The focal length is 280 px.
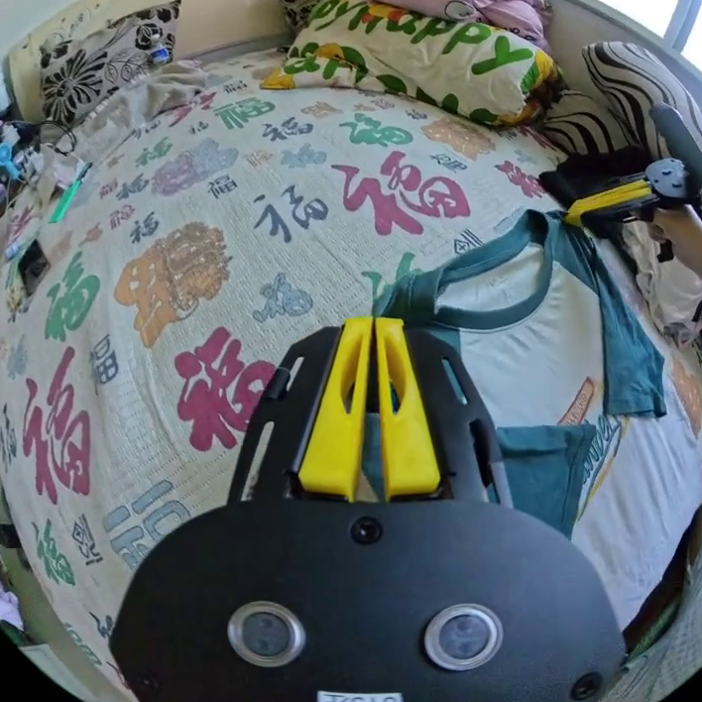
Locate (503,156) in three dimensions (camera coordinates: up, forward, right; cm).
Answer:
(42.5, 45.9, 33.7)

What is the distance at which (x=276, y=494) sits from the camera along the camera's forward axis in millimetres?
63

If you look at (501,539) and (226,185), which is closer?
(501,539)

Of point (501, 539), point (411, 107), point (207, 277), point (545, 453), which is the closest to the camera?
point (501, 539)

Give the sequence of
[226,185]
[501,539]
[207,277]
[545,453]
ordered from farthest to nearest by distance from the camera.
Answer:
[226,185]
[207,277]
[545,453]
[501,539]

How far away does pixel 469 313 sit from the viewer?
0.306 meters

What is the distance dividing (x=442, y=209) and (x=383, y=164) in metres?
0.143

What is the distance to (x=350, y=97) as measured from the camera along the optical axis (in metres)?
0.515

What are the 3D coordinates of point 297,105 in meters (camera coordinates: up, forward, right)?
(0.571, 0.489, -0.140)

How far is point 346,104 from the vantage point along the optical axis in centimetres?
49.7

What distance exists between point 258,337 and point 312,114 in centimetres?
53.2

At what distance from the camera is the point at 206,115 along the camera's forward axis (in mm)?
477

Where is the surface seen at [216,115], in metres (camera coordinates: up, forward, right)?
(0.553, 0.476, -0.346)

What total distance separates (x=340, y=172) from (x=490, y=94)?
1.533 ft

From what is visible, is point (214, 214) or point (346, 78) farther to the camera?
point (346, 78)

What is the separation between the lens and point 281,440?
2.94 inches

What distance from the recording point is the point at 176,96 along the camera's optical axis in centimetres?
48.2

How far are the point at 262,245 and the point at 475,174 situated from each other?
405mm

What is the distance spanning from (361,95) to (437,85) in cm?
20.5

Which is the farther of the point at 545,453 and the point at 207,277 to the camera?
the point at 207,277

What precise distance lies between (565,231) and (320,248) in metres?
0.423

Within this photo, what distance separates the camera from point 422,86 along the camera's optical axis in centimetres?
49.7

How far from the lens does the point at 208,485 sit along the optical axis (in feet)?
0.808
